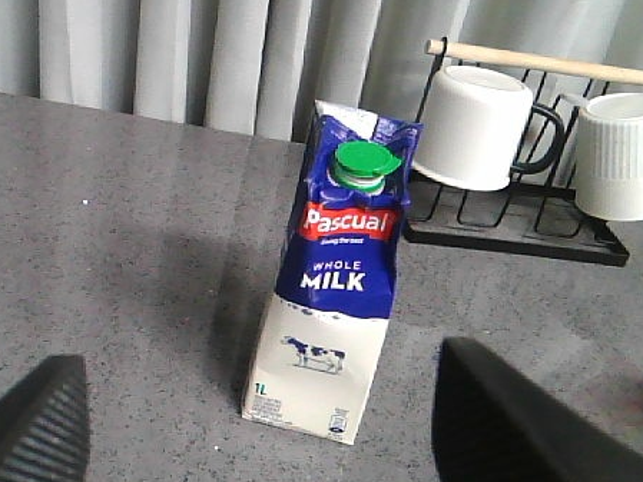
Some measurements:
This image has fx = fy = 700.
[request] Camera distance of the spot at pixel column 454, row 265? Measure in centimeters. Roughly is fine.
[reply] 67
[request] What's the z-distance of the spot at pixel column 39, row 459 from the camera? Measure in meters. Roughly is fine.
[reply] 0.09
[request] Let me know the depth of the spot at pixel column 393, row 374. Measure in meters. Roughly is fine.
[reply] 0.53
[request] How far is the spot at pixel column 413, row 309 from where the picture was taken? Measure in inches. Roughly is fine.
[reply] 24
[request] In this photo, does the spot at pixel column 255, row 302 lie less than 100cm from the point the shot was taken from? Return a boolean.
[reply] True
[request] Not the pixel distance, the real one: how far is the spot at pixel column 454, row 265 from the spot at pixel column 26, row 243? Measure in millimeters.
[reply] 379
